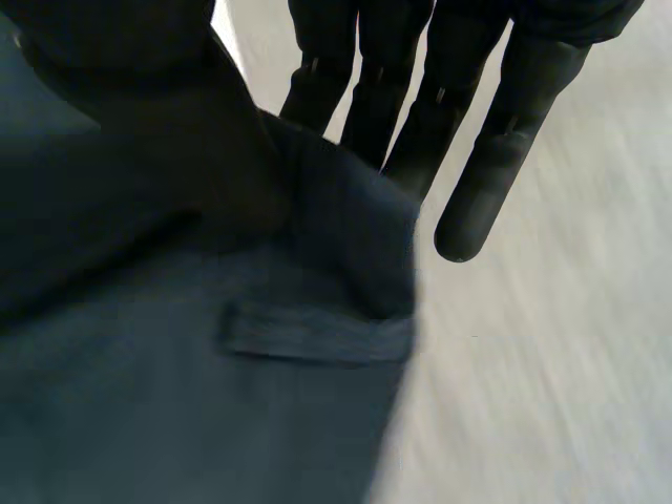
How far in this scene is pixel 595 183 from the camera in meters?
0.55

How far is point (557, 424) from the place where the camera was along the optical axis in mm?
547

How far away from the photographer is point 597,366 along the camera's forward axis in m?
0.54

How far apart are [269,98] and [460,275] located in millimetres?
423

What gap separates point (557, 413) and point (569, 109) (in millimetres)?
412

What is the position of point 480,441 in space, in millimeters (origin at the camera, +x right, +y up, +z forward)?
(206, -269, 572)

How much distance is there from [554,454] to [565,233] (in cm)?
29.5

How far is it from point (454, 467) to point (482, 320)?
212mm

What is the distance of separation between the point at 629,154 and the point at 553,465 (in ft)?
1.39

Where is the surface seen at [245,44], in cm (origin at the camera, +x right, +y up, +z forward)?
(-15.0, 35.2, 70.9)

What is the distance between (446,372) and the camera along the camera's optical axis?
589mm

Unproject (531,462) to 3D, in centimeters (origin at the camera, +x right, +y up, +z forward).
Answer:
(26.9, -28.9, 55.3)

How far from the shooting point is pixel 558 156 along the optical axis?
22.21 inches

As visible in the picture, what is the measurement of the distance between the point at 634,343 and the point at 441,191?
0.32 meters

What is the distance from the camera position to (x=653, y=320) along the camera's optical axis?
52.3 centimetres

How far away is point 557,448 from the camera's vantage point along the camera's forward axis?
21.46 inches

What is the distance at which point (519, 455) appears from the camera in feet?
1.83

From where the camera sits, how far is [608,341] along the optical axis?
53.6 cm
